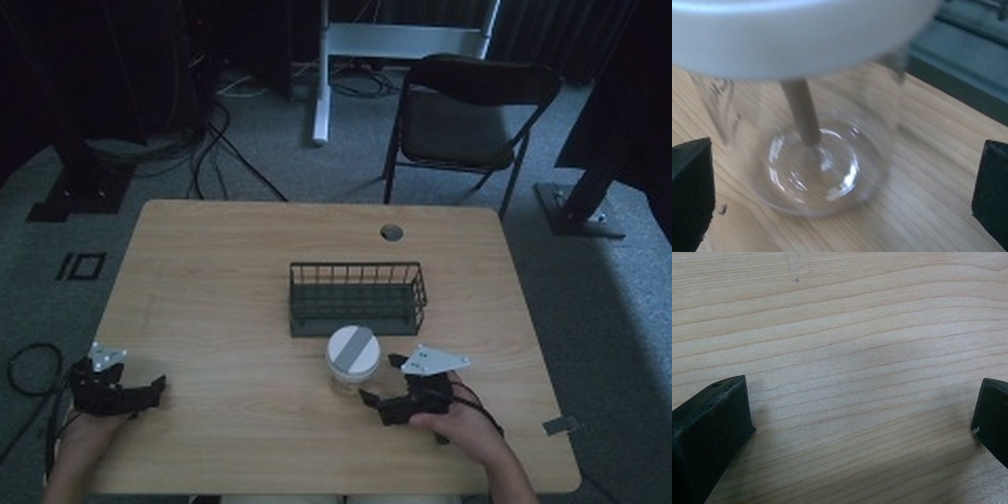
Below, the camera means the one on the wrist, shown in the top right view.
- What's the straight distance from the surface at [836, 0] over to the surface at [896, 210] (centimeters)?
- approximately 10.2 centimeters
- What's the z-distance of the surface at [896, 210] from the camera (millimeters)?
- approximately 141 millimeters
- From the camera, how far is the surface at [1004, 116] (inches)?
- approximately 6.6 inches
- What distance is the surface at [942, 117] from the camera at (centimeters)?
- approximately 17.6 centimeters
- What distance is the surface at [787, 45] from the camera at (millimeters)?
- approximately 64 millimeters
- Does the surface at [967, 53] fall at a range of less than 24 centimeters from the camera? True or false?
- true
